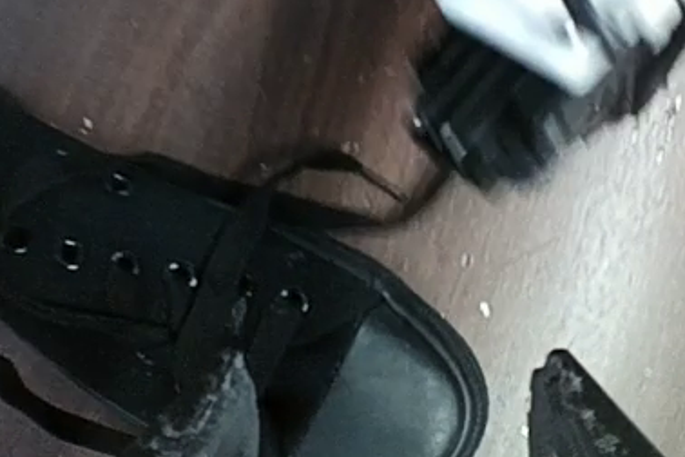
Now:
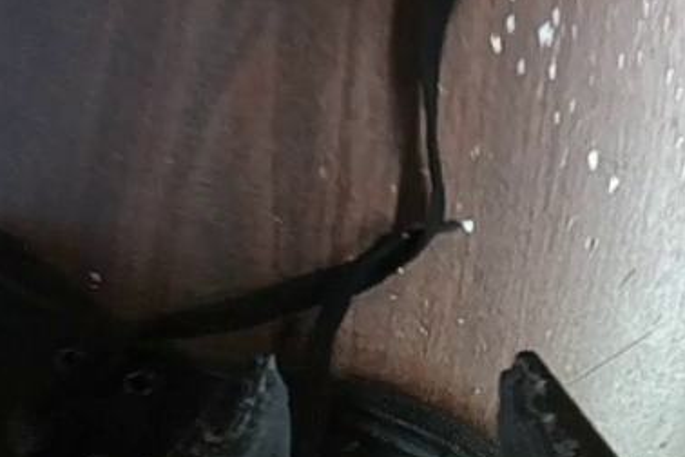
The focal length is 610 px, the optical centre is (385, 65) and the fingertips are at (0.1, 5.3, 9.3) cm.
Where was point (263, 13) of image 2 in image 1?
out of view
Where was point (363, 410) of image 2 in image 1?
[307, 235]
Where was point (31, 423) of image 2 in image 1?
[17, 204]
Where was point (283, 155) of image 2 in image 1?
[275, 40]
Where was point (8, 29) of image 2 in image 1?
out of view
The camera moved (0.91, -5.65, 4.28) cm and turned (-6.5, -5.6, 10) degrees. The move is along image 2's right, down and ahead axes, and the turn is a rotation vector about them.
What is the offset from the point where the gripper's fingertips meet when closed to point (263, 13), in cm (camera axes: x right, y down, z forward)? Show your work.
Same point in image 1: out of view, so can't triangulate
Estimated depth ≈ 18.8 cm
Right of the camera = (x - centre x) × depth / focal length = (263 - 385) × 18.8 / 610 = -3.8 cm
Down from the camera = (y - centre y) × depth / focal length = (13 - 65) × 18.8 / 610 = -1.6 cm
Offset = (right, down, depth) - fingertips = (-3.8, -1.6, 18.8) - (0.1, 5.3, 9.3) = (-3.9, -6.9, 9.5) cm
Between the fingers? no
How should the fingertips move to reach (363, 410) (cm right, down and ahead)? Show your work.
Same point in image 1: (307, 235)
Lens distortion: too large to triangulate
Estimated depth ≈ 15.0 cm
Right of the camera ≈ -0.6 cm
Down from the camera ≈ 9.5 cm
Offset = (right, down, depth) - fingertips = (-0.6, 9.5, 15.0) - (0.1, 5.3, 9.3) = (-0.7, 4.2, 5.7) cm
Between the fingers? no
